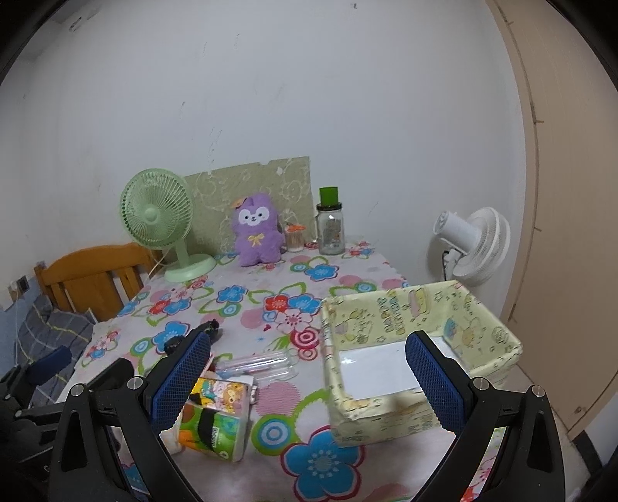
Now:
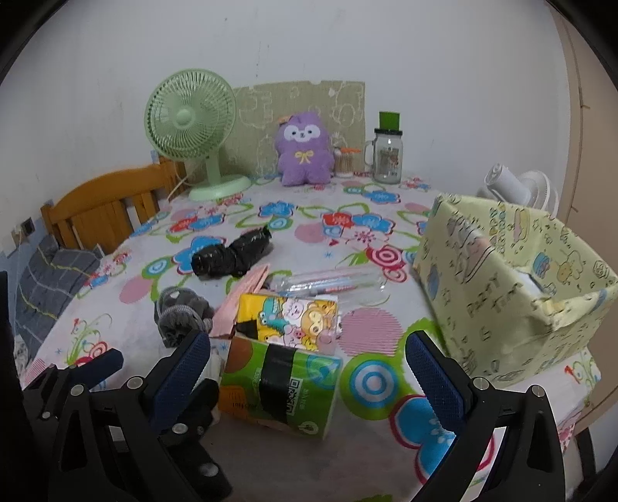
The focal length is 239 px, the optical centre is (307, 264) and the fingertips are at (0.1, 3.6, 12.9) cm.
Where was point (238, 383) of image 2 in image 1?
[187, 428]
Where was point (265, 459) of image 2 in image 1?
[205, 472]
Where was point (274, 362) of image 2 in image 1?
[205, 418]
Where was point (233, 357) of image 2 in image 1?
[185, 414]
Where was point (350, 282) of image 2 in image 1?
[267, 364]
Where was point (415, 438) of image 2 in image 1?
[296, 470]
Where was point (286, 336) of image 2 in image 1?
[216, 403]
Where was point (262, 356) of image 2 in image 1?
[199, 415]
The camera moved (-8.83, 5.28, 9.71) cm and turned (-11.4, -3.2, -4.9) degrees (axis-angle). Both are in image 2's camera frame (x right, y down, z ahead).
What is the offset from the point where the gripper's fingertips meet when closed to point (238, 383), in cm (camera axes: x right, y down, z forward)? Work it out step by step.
In image 1: (187, 428)
Lens distortion: too large to triangulate
Depth ≈ 12.8 cm
Right of the camera ≈ -4.2 cm
Down from the camera ≈ 7.2 cm
Offset = (right, down, depth) - fingertips = (-4.2, 7.2, 12.8) - (0.1, 3.6, 12.9) = (-4.3, 3.6, -0.1) cm
Between the fingers? no
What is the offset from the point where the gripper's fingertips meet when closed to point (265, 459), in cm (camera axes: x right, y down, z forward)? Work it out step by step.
In image 1: (205, 472)
Lens distortion: too large to triangulate
Depth ≈ 11.2 cm
Right of the camera ≈ -2.7 cm
Down from the camera ≈ 12.4 cm
Offset = (right, down, depth) - fingertips = (-2.7, 12.4, 11.2) - (0.1, 3.6, 12.9) = (-2.8, 8.8, -1.7) cm
Between the fingers? no
